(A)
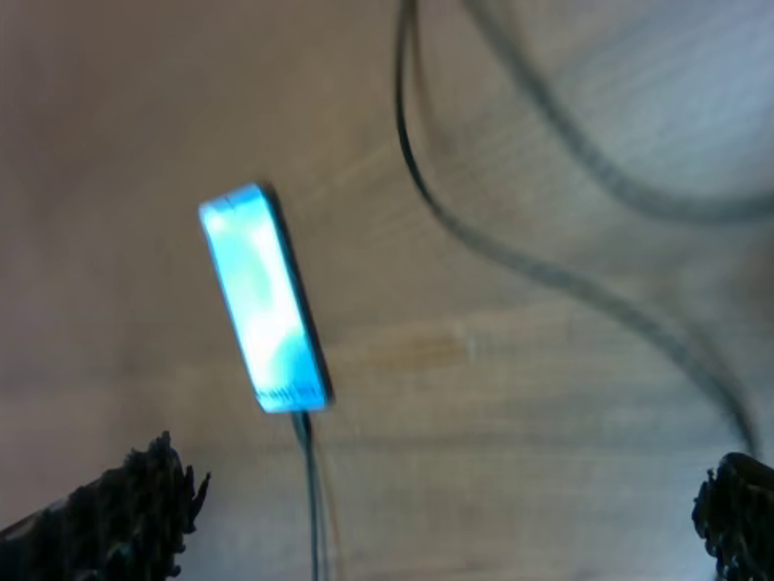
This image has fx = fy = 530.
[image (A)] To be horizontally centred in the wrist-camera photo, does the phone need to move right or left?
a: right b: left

a

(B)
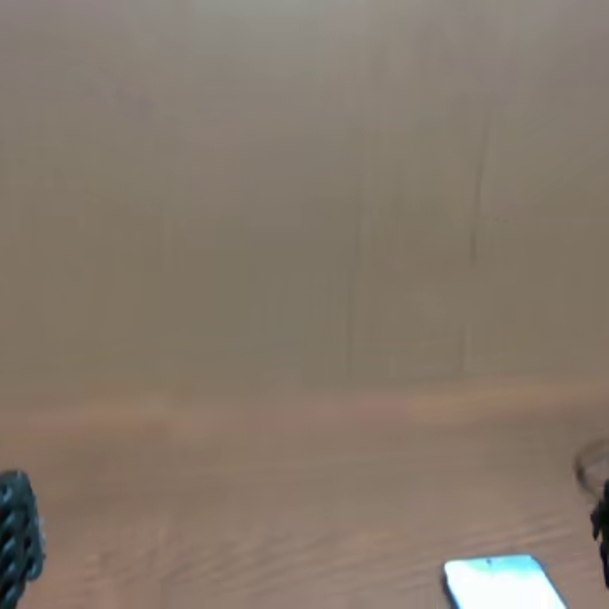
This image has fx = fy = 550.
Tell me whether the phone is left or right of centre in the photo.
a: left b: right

b

